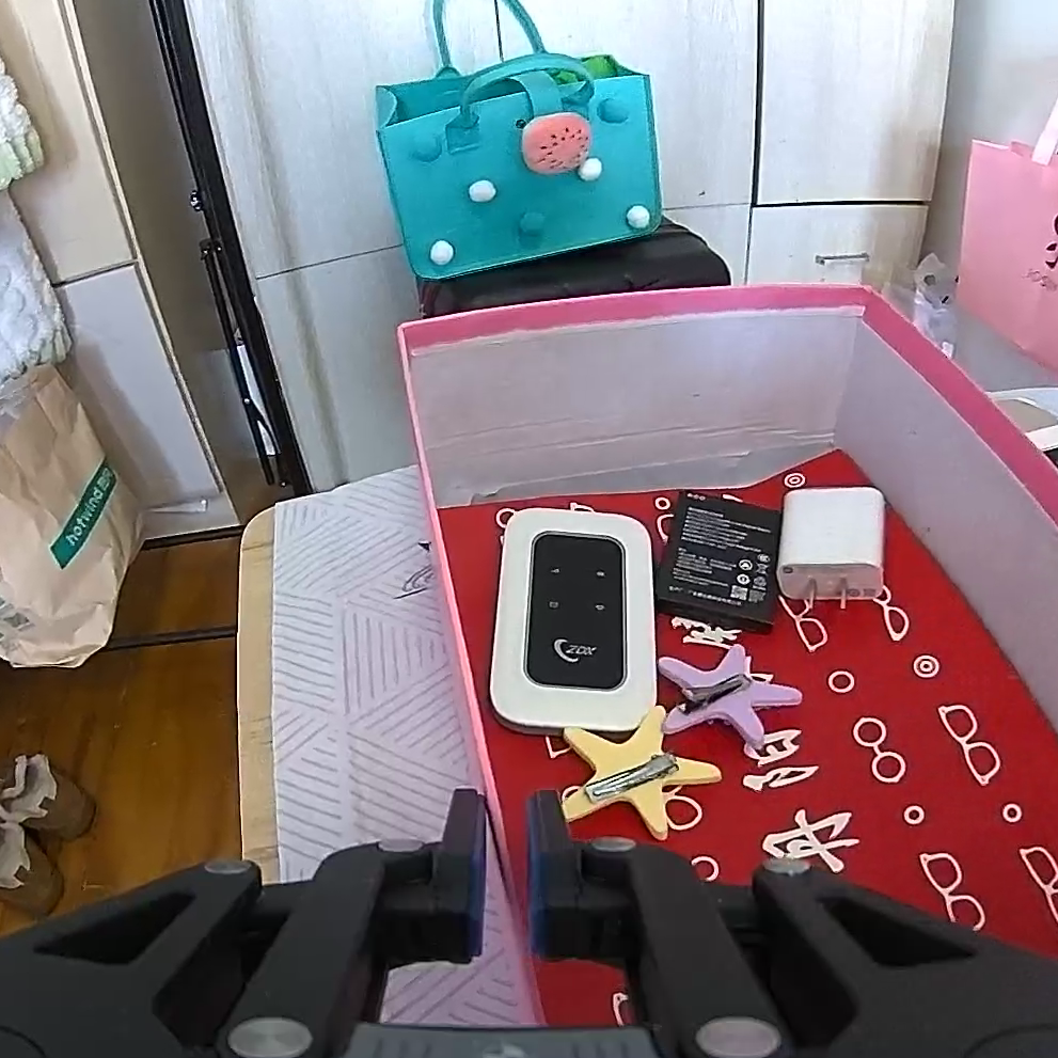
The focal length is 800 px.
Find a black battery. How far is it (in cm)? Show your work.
Position in the image: (720, 565)
Edge pixels: (665, 547), (776, 574)
Span in the image = sqrt((776 - 665)^2 + (574 - 547)^2) = 114 px
Real span ≈ 4.6 cm
Depth = focal length * real span / span in the image = 800 * 4.6 / 114 = 32.3 cm
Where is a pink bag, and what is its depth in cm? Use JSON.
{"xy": [1054, 253], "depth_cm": 73.0}
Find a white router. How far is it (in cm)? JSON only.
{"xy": [570, 632], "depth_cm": 28.7}
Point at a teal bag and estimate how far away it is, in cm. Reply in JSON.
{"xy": [525, 168], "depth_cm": 73.1}
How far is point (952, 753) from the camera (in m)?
0.24
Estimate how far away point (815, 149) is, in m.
0.94
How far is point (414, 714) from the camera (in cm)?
29.0
